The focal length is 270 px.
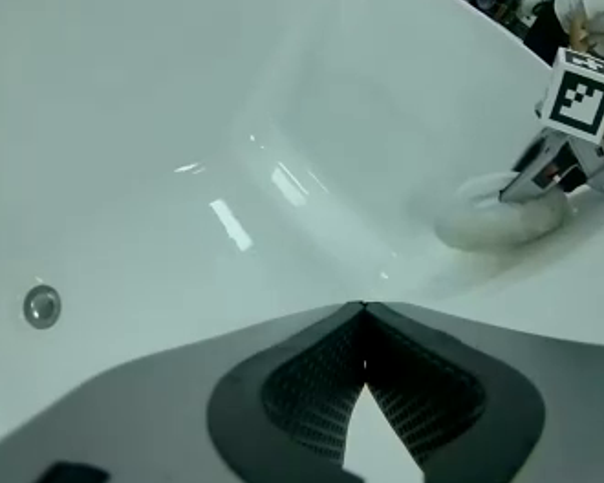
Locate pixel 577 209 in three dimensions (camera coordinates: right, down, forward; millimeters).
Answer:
(345, -21, 246)

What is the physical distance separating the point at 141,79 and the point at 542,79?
0.649m

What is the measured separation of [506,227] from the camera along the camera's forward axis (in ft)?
0.942

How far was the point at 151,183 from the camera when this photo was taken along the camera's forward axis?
18.93 inches

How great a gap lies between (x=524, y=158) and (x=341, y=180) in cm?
35.1

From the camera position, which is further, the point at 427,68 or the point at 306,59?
the point at 306,59

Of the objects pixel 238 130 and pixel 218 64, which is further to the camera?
pixel 238 130

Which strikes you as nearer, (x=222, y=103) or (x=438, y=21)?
(x=438, y=21)

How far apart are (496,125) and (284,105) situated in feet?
1.403

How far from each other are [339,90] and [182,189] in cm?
35.5

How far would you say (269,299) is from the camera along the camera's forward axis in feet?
1.608

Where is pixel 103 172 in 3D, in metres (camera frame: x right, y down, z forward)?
(-0.334, -0.096, 0.420)

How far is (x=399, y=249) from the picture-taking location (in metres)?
0.549

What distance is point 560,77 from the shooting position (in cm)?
15.6

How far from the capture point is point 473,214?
0.313 m

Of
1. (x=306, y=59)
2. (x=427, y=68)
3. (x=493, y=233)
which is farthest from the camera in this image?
(x=306, y=59)

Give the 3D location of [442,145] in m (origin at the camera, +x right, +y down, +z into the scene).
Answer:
(0.250, -0.167, 0.432)

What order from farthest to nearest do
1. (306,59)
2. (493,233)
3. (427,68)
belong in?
(306,59) → (427,68) → (493,233)

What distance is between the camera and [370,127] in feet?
1.582

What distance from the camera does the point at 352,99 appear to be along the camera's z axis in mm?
476

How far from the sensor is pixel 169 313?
0.435 meters

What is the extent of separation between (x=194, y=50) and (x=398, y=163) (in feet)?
1.350

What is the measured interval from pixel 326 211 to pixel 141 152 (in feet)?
1.186
